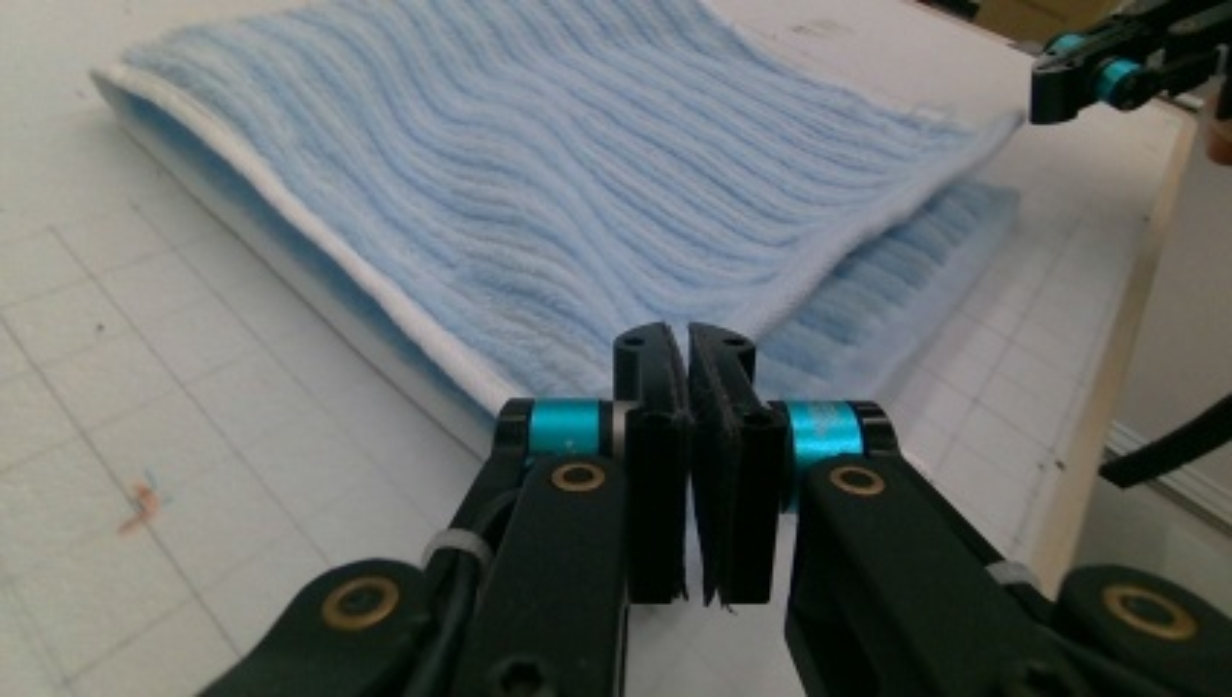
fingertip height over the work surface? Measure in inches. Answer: 1.7
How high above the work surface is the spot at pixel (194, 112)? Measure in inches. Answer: 0.7
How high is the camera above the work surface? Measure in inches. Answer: 5.0
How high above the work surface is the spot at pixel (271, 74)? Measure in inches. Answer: 0.7
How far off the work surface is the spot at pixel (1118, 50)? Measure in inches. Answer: 2.7
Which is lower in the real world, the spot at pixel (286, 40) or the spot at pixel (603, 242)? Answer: spot at pixel (603, 242)
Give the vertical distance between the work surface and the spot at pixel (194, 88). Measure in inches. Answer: 0.7
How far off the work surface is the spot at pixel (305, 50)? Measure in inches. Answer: 0.7
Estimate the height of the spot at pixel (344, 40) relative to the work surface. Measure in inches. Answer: 0.7
